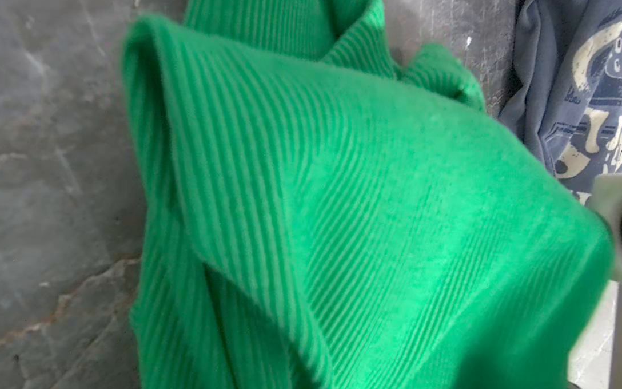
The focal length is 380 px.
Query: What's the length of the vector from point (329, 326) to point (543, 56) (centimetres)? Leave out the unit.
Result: 20.5
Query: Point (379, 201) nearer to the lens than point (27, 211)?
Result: no
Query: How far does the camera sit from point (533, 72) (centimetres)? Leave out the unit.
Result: 23.0
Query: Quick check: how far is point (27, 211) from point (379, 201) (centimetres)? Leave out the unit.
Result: 6.7
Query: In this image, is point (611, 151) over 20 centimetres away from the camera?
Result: yes
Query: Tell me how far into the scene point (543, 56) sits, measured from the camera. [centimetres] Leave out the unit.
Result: 22.8
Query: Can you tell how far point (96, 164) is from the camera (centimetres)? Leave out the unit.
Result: 6.6
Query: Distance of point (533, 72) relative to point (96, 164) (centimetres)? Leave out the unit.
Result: 23.0
